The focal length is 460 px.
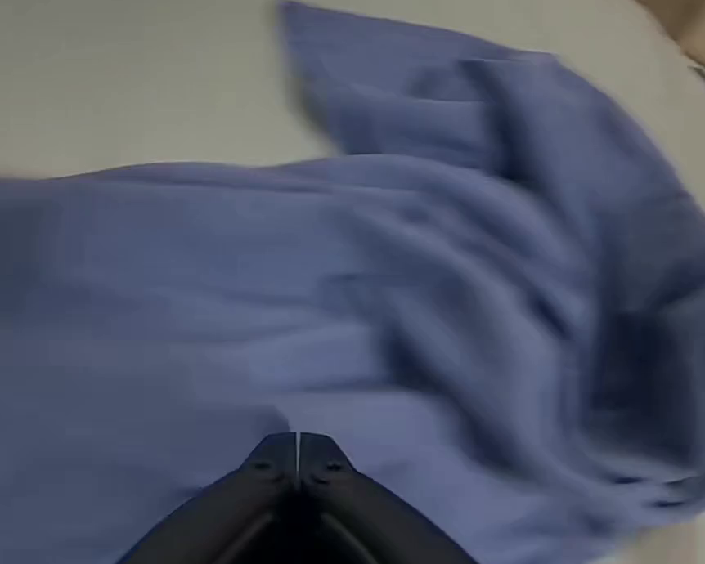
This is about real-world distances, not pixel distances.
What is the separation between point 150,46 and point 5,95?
8.2 centimetres

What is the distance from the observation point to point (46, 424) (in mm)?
124

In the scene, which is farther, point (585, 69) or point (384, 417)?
point (585, 69)

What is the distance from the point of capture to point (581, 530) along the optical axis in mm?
168

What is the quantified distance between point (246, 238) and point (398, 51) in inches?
6.58

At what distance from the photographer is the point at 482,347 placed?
0.18 m

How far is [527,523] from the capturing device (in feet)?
0.53

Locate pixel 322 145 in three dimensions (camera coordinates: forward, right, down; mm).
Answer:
(217, -14, -66)

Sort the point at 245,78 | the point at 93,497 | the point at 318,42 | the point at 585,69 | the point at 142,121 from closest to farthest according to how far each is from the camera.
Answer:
1. the point at 93,497
2. the point at 142,121
3. the point at 245,78
4. the point at 318,42
5. the point at 585,69

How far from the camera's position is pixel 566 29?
393 mm

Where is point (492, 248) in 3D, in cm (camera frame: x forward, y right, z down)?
(20.1, 6.3, -1.4)

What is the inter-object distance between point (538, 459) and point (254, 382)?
0.381ft

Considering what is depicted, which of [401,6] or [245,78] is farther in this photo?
[401,6]

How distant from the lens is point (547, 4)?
1.343 feet

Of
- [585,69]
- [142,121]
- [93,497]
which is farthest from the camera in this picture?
[585,69]

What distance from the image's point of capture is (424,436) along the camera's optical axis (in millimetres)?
166

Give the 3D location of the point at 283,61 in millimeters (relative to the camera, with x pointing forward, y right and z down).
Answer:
(234, -37, -121)

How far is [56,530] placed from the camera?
0.369 ft

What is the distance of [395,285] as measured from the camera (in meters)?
0.18

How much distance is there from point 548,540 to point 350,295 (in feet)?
0.43

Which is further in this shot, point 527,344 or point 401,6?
point 401,6

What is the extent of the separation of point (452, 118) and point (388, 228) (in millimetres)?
86

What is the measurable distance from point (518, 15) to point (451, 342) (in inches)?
13.60
